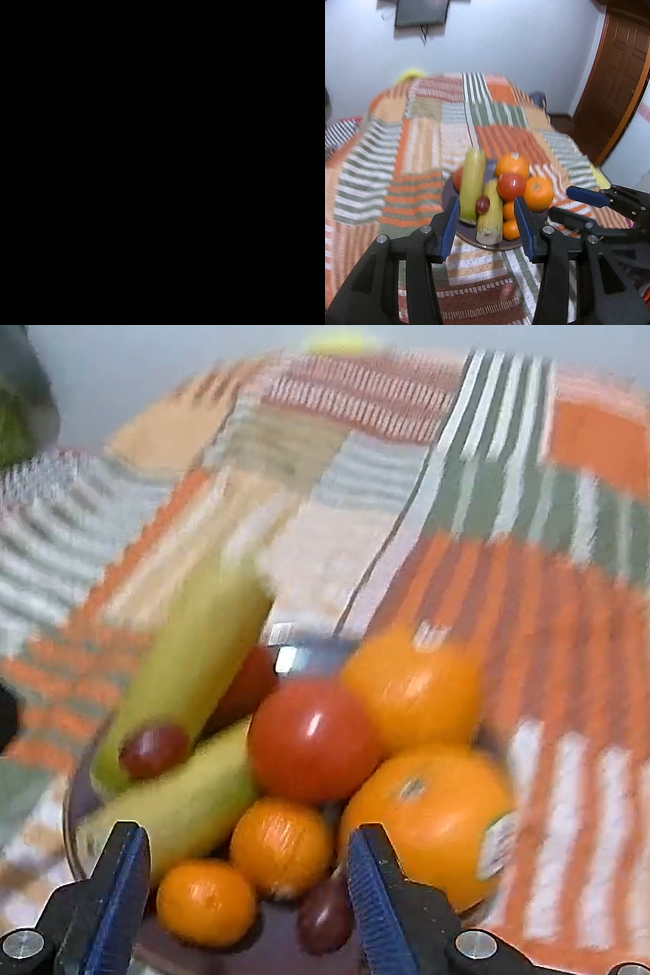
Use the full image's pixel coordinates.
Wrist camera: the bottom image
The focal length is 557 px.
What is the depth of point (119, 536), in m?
0.42
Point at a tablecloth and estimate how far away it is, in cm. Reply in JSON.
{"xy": [574, 612], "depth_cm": 28.8}
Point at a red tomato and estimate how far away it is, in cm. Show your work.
Location: (313, 739)
Opposite edges: (287, 681), (333, 801)
Span in pixels = sqrt((333 - 287)**2 + (801 - 681)**2) = 129 px
True span ~ 4.6 cm
Depth = focal length * true span / span in pixels = 557 * 4.6 / 129 = 19.9 cm
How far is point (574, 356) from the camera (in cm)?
90.2
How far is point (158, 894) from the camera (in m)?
0.19
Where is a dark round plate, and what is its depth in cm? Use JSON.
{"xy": [261, 972], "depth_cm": 17.1}
